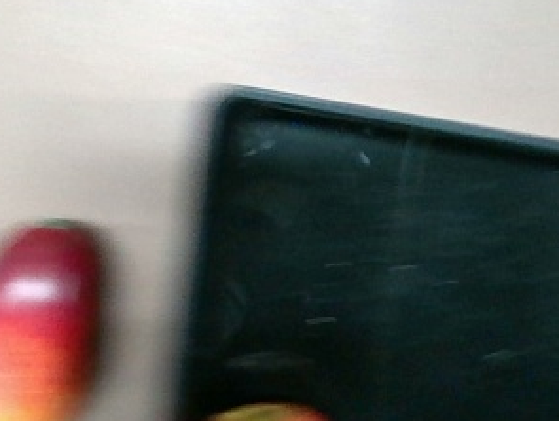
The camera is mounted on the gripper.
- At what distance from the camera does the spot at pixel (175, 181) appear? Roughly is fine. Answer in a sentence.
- I'd estimate 37 centimetres.
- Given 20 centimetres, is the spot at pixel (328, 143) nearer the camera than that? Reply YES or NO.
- NO
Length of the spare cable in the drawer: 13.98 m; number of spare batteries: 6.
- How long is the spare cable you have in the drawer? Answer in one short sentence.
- The spare cable in the drawer is 13.98 m long.
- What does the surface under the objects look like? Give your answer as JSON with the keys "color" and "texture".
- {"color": "pale beige", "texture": "smooth"}
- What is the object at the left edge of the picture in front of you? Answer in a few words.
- A red and yellow mango-like fruit
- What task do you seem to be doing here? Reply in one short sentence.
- I seem to be moving fruit-like items into or out of a black tray.
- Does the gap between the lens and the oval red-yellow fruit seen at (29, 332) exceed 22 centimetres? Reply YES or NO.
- YES
